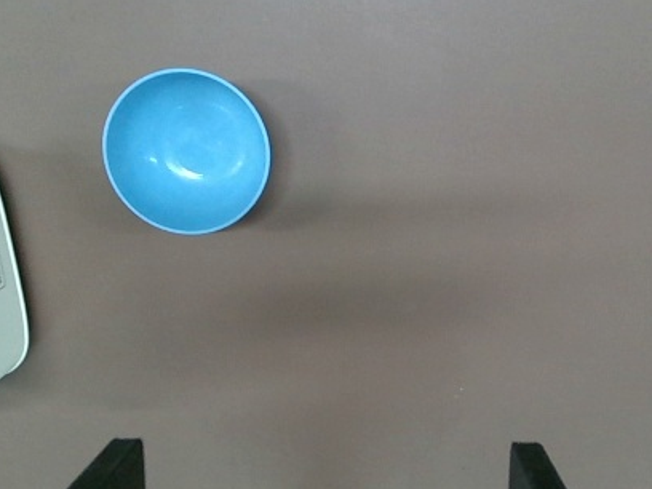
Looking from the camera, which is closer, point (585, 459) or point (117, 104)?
point (117, 104)

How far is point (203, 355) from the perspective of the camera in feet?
2.026

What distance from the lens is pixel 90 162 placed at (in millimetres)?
567

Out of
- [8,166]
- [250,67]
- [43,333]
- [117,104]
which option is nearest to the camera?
[117,104]

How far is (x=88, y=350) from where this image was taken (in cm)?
62.2

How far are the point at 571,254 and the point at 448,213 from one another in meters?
0.125

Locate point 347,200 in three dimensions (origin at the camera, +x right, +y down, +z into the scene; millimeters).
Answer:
(20, -40, 565)

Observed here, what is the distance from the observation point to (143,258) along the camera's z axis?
591 mm

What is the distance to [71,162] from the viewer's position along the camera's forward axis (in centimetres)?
56.7

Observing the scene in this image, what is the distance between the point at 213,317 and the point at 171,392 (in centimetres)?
9.3

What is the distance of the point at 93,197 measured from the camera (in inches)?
22.68

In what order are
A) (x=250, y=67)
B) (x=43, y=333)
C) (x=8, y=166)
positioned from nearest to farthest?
(x=250, y=67), (x=8, y=166), (x=43, y=333)

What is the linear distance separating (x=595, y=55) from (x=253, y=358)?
42.3 cm

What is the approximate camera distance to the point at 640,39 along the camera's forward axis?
0.509 meters

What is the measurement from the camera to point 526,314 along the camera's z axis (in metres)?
0.589

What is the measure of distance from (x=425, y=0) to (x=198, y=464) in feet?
1.651

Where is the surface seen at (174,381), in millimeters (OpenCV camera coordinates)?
(-148, 134, 627)

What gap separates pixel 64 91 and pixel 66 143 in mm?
45

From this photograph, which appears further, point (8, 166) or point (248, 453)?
point (248, 453)

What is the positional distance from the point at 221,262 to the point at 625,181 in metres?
0.381

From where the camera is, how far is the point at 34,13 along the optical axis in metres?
0.531

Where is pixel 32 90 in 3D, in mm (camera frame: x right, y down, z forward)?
(-254, -135, 550)

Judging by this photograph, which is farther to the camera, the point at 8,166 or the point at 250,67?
the point at 8,166
